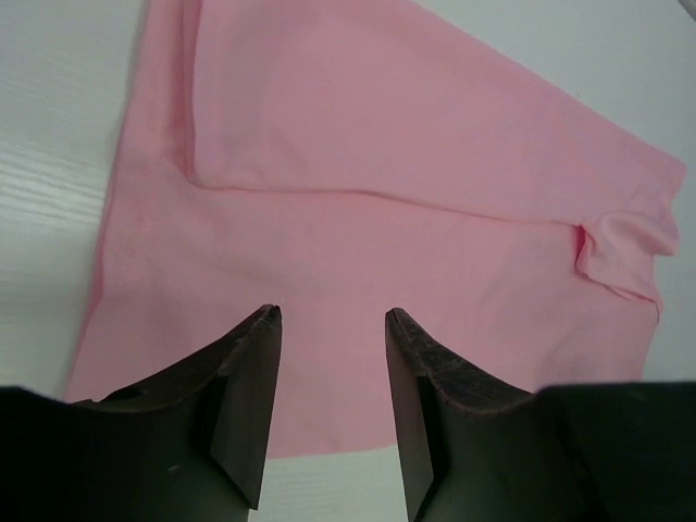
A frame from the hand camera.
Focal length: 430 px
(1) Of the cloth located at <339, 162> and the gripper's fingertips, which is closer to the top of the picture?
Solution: The cloth located at <339, 162>.
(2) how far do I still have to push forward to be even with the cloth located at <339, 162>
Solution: 14.1 centimetres.
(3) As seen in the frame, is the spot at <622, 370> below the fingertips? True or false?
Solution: True.
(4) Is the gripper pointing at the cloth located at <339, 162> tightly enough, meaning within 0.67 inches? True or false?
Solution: False.
